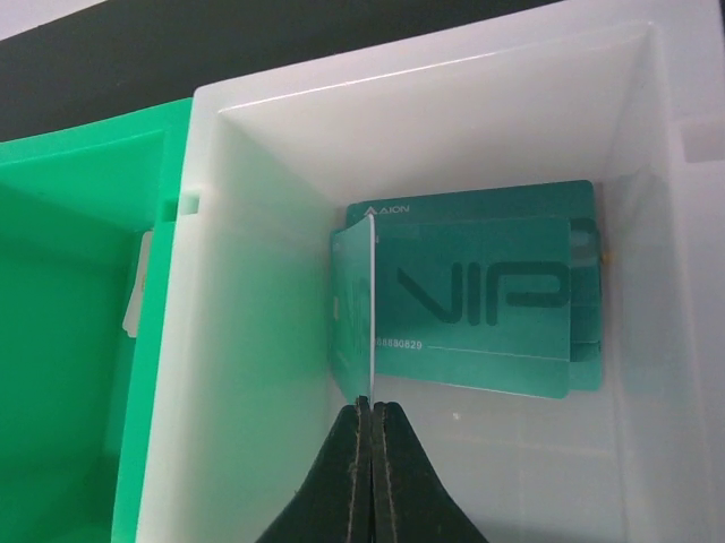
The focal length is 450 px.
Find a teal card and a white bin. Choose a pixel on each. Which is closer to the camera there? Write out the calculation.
Teal card: pixel (474, 293), depth: about 15.0 cm
White bin: pixel (603, 91), depth: about 10.3 cm
Comparison: 10.3 < 15.0
Answer: white bin
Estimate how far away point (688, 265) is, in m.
0.073
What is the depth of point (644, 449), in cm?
11.0
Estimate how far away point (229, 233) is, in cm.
12.2
